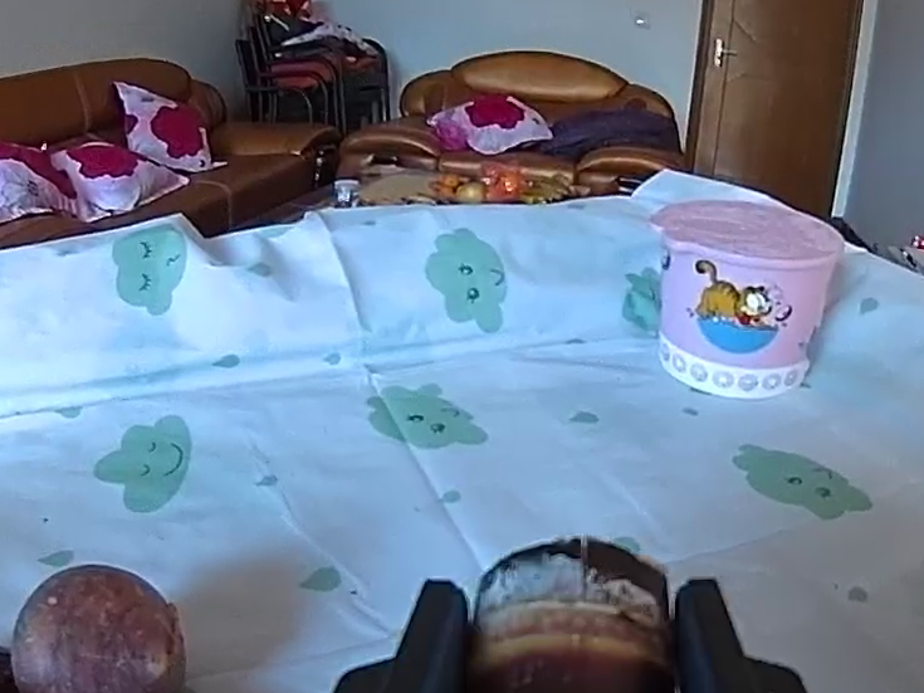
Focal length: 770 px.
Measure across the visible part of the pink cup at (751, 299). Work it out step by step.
Actual size ~ 8.5 cm
Edge pixels: (661, 299), (825, 299)
Size in the image = 825 - 661 = 164 px
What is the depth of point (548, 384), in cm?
38.9
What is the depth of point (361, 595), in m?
0.24
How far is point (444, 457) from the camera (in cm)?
31.6
